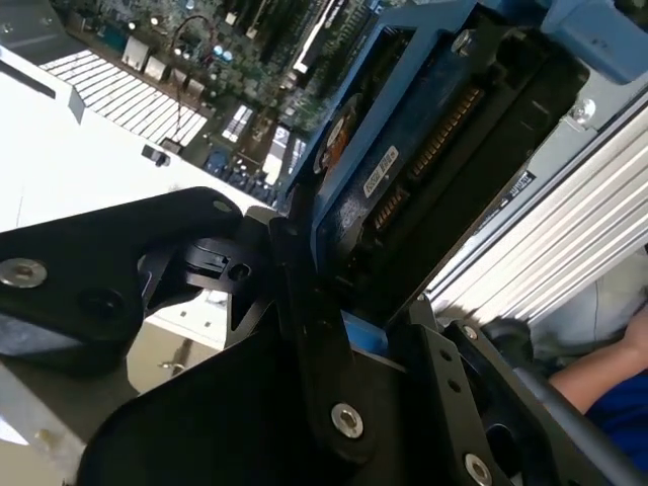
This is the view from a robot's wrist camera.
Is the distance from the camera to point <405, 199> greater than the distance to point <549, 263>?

nope

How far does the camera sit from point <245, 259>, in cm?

11 centimetres

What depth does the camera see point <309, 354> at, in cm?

8 centimetres

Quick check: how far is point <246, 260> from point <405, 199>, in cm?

5 centimetres

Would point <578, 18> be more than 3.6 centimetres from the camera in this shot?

yep

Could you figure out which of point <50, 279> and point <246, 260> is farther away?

point <246, 260>

